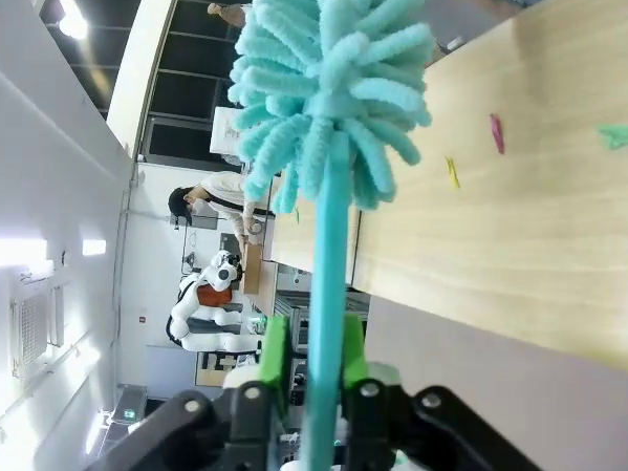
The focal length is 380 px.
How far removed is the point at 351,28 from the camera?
11.3 cm

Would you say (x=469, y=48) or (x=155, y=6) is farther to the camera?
(x=155, y=6)

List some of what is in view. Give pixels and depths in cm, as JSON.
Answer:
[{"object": "top board", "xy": [527, 219], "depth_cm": 18.3}]

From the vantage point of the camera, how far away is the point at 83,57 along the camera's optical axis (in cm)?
468.2

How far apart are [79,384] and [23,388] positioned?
1.40m

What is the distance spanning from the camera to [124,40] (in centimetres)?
486.9

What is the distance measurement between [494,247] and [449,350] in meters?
0.57

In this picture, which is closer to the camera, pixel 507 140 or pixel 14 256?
pixel 507 140

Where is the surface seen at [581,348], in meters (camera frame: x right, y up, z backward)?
(0.123, -0.052, -0.139)

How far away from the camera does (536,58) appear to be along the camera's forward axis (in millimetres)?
175

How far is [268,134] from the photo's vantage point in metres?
0.12

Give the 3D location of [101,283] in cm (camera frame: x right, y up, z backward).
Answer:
(-277.1, -62.8, -438.4)

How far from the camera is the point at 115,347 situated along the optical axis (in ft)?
17.18

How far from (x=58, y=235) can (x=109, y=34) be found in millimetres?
3812

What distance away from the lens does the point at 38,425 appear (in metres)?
2.14

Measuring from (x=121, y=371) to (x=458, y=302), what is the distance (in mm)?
6340

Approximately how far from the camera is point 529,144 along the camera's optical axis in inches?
7.19

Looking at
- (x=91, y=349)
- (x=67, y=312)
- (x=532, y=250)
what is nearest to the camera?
(x=532, y=250)
